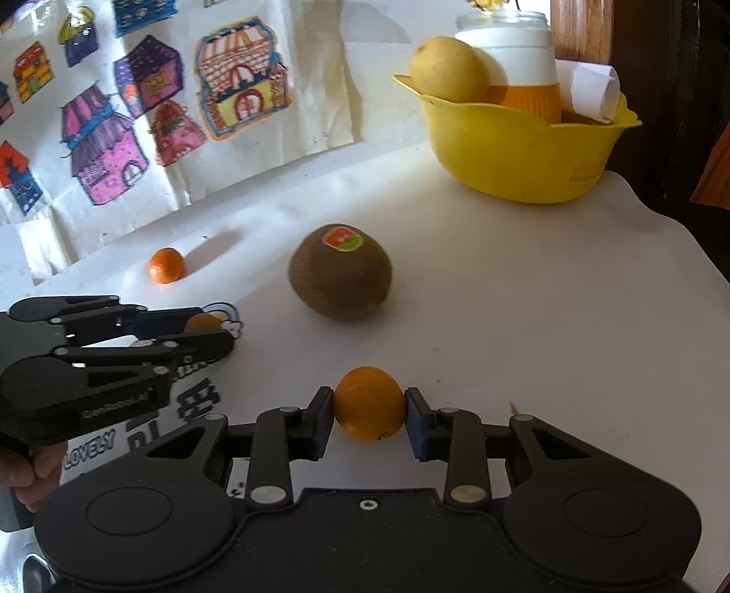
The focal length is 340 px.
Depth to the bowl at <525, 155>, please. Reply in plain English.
The bowl at <525, 155> sits about 8.1 in away.
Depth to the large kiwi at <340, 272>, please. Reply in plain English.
The large kiwi at <340, 272> sits about 7.3 in away.
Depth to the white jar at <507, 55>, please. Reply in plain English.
The white jar at <507, 55> sits about 7.1 in away.
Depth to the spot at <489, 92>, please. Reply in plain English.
The spot at <489, 92> sits about 7.9 in away.
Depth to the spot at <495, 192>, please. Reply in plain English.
The spot at <495, 192> sits about 10.0 in away.
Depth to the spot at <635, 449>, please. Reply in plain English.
The spot at <635, 449> sits about 5.2 in away.
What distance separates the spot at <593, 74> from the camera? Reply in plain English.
7.4 in from the camera.
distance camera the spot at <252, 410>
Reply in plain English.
Looks like 7.2 in.
